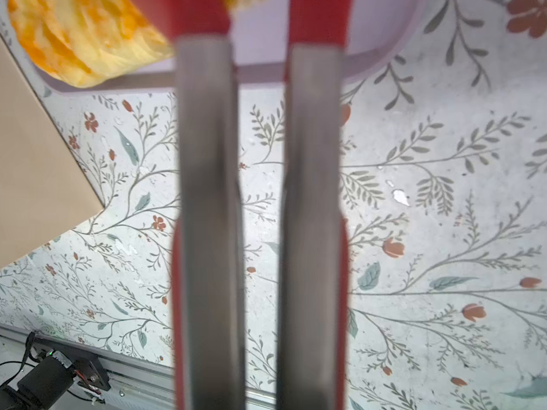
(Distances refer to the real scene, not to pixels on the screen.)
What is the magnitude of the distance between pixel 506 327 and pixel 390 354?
0.238 ft

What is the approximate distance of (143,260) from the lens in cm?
28.3

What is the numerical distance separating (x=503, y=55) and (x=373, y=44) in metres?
0.052

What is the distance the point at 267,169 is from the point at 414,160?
84 millimetres

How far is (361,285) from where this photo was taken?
19.6 centimetres

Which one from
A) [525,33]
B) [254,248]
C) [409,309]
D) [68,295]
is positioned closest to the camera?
[525,33]

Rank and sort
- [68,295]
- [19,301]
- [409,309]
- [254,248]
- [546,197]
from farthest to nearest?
[19,301] → [68,295] → [254,248] → [409,309] → [546,197]

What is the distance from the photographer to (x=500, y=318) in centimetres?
17.0

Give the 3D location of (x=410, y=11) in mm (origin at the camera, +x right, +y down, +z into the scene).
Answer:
(56, -75, 121)

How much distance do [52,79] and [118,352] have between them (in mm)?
346

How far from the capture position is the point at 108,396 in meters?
0.482

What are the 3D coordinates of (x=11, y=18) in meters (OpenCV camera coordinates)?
(-0.147, -0.098, 0.153)

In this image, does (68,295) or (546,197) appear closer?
(546,197)

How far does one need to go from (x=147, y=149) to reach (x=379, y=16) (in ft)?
0.574

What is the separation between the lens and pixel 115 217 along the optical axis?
0.890ft

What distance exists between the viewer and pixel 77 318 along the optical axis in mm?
405

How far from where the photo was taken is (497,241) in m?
0.153

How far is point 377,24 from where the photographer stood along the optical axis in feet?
0.430

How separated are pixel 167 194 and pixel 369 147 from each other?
0.519 feet

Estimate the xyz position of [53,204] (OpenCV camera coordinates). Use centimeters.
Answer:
(-19.0, 0.0, 23.8)

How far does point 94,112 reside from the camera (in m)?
0.225

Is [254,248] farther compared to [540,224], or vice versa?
[254,248]

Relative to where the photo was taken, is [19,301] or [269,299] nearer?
[269,299]
